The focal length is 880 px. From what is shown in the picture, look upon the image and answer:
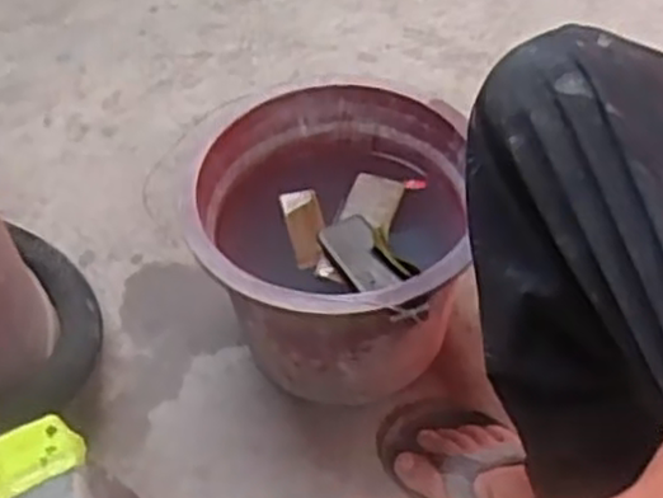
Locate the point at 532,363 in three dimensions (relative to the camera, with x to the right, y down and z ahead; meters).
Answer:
(0.125, 0.071, 0.552)

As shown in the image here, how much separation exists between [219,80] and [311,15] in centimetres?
17.7

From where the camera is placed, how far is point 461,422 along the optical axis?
84.0 cm

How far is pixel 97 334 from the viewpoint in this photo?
2.783 ft

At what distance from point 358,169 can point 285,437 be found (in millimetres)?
271

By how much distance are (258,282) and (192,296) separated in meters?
0.275

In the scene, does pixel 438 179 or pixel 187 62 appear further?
pixel 187 62

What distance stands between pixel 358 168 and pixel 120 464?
0.362 metres

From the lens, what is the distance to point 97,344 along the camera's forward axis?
84.4 centimetres

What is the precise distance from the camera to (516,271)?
1.779 ft

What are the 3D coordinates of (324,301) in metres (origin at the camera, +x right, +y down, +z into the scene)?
(-0.005, 0.040, 0.683)

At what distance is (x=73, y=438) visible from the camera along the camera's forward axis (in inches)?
16.58

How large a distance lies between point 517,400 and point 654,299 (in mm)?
148

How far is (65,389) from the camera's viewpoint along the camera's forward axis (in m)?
0.772

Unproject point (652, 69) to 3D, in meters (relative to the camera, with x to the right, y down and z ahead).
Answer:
(0.181, -0.102, 0.496)

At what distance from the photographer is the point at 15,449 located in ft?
1.349

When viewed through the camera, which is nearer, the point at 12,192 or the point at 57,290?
the point at 57,290

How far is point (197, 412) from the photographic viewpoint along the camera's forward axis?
0.877m

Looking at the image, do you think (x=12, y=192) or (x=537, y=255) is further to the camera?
(x=12, y=192)

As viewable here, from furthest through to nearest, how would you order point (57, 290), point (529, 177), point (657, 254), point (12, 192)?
point (12, 192) > point (57, 290) > point (529, 177) > point (657, 254)

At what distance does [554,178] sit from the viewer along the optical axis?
0.489 meters

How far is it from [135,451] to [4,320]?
181 millimetres

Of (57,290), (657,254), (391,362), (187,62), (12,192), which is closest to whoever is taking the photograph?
(657,254)
